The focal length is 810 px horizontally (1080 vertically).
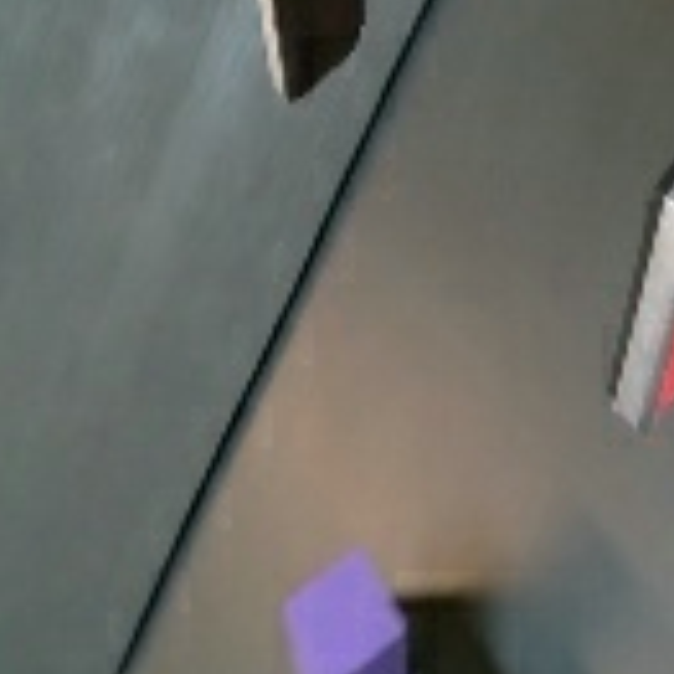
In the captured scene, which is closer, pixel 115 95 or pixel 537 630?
pixel 537 630

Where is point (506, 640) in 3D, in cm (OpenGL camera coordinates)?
(6.8, -9.1, -31.2)

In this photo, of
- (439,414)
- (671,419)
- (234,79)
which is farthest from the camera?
(234,79)

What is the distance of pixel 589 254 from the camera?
0.304 m

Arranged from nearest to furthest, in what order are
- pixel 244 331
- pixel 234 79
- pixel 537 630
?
pixel 537 630 → pixel 234 79 → pixel 244 331

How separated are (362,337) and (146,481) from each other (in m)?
0.151

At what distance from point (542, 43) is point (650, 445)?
134 millimetres

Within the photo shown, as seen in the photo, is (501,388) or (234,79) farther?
(234,79)

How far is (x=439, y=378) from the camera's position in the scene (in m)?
0.349

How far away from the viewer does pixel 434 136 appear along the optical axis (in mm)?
366

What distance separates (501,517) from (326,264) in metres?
0.140

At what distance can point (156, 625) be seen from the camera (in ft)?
1.580

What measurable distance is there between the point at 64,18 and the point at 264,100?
101 mm

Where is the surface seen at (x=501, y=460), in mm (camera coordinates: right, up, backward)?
(68, -38, -323)

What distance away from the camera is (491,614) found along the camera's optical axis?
0.318 meters

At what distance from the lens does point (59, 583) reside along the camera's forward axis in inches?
19.06

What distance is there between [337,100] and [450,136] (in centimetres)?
6.1

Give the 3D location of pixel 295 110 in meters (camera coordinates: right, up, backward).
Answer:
(-0.019, 0.082, -0.393)

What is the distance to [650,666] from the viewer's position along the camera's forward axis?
0.269 metres

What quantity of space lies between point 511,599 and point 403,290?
4.60 inches

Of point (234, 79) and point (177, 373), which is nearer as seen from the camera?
point (234, 79)

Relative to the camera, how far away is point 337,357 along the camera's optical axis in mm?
397

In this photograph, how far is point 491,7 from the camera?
350mm
